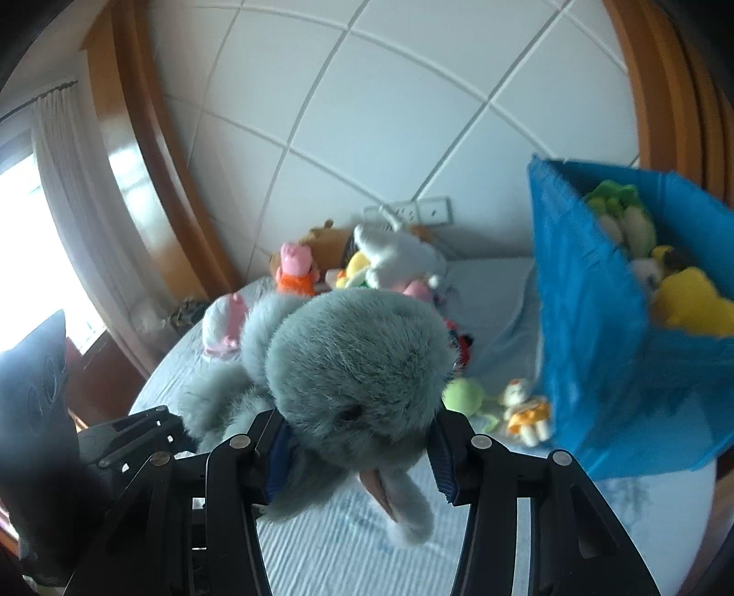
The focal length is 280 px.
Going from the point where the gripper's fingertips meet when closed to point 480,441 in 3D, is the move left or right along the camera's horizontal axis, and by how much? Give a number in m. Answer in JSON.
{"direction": "right", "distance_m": 0.035}

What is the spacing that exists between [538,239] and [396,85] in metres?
0.531

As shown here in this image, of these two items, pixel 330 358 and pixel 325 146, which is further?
pixel 325 146

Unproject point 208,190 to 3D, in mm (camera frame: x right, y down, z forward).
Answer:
(-609, -485, 931)

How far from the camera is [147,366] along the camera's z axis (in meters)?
1.430

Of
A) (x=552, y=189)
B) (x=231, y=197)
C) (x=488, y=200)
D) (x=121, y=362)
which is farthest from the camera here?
(x=121, y=362)

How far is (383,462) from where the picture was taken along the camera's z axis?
8.7 centimetres

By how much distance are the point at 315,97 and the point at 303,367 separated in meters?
0.842

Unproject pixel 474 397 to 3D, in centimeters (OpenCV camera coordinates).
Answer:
(16.4, 12.4, 37.9)

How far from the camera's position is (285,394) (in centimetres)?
9.0

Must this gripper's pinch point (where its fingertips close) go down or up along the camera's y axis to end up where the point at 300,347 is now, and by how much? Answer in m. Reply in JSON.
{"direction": "up", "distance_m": 0.025}

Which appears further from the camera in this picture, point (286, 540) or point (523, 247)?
point (523, 247)

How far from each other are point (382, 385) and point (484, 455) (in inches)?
1.48

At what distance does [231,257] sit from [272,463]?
1.215 metres

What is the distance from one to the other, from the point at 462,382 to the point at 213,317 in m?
0.605

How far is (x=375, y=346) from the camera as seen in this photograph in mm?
85

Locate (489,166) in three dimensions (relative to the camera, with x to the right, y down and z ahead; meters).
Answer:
(0.338, -0.391, 0.628)

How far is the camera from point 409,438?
0.290ft

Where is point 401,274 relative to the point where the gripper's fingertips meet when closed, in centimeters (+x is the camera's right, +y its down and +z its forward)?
(7.4, -11.1, 41.3)

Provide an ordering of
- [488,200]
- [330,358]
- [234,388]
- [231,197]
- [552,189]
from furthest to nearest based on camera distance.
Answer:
[231,197] > [488,200] > [552,189] > [234,388] > [330,358]

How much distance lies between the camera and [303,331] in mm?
92

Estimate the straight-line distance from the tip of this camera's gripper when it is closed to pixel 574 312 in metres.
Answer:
0.197

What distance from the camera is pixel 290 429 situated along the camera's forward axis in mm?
91

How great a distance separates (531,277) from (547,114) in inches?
17.49

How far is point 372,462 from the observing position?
86mm

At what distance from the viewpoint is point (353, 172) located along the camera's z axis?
0.760 metres
